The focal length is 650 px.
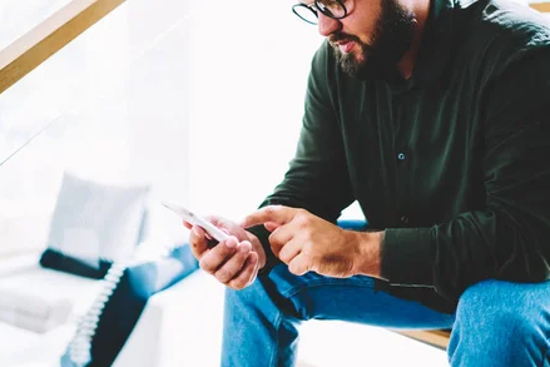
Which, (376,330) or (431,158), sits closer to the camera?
(431,158)

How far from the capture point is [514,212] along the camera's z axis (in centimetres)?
101

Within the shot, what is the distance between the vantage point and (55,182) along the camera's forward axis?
445 cm

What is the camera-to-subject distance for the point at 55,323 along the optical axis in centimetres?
279

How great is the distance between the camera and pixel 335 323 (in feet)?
6.79

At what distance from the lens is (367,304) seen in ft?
4.23

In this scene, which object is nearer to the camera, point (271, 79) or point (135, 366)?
point (135, 366)

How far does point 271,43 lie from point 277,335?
6.86 feet

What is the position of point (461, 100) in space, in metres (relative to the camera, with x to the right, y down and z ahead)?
(0.34, -0.15, 1.16)

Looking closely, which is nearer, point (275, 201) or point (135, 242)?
point (275, 201)

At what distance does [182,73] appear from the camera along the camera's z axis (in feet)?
12.1

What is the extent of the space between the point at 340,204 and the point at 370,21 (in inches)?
17.4

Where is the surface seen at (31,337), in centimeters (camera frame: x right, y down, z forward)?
(-94, 60, 254)

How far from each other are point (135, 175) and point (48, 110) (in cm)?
73

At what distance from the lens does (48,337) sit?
2.41m

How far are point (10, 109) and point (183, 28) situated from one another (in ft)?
5.27

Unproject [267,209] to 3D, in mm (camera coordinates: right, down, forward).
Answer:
(-14, 49, 1223)

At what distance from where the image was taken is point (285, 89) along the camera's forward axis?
309 centimetres

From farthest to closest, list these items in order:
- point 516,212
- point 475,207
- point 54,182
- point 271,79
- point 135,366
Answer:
point 54,182
point 271,79
point 135,366
point 475,207
point 516,212

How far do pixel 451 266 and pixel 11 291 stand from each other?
8.33ft

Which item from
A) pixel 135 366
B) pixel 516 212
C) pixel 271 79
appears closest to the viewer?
pixel 516 212

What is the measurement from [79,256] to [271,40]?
4.75ft

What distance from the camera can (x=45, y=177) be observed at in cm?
441
